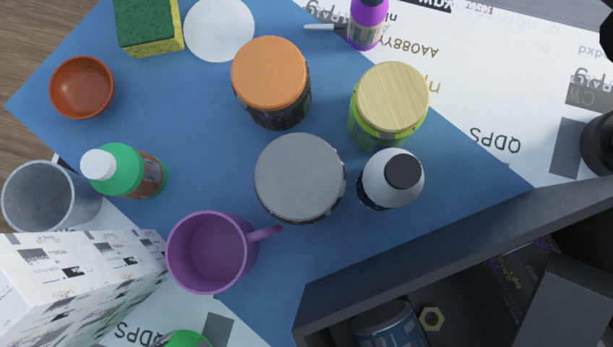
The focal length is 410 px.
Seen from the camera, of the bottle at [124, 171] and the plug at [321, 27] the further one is the plug.
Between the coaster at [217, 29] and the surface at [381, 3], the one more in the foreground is the surface at [381, 3].
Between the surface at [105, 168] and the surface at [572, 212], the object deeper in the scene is the surface at [105, 168].
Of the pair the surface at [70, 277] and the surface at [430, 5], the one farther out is the surface at [430, 5].
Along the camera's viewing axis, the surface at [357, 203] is 507 mm out.
